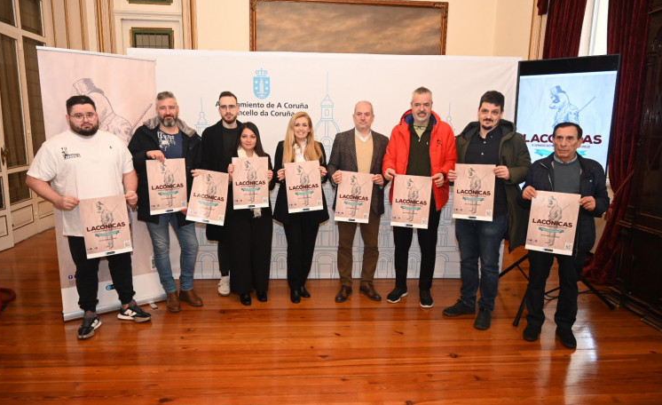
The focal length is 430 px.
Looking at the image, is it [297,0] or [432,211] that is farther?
[297,0]

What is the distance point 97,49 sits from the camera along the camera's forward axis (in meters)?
6.12

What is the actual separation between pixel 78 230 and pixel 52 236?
3542 millimetres

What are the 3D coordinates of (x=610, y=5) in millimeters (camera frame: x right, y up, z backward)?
(2609, 1832, -3989)

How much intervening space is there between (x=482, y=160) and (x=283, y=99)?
1.75 metres

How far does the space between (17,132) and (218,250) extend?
3.78 metres

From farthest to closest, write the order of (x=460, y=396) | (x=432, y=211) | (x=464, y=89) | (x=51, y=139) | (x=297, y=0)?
(x=297, y=0) → (x=464, y=89) → (x=432, y=211) → (x=51, y=139) → (x=460, y=396)

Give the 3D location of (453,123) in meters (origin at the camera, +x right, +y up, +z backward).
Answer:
(1.10, 0.71, -3.84)

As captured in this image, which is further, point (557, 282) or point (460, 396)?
point (557, 282)

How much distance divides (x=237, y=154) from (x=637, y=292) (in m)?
3.32

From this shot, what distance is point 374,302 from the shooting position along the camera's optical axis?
11.5 ft

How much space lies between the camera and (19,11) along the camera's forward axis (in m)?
5.28

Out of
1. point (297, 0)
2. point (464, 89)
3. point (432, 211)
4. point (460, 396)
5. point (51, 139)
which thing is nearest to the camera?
point (460, 396)

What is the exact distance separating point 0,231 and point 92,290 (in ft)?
9.88

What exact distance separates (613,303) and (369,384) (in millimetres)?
2424

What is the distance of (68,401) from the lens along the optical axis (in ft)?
7.20

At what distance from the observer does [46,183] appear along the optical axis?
2698mm

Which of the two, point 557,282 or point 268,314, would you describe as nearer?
point 268,314

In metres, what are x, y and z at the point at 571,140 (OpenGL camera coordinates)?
(1.49, 0.38, -2.66)

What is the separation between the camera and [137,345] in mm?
2754

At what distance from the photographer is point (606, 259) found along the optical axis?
4.00 metres

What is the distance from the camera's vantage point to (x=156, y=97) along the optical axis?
3187mm

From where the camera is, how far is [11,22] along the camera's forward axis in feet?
17.1
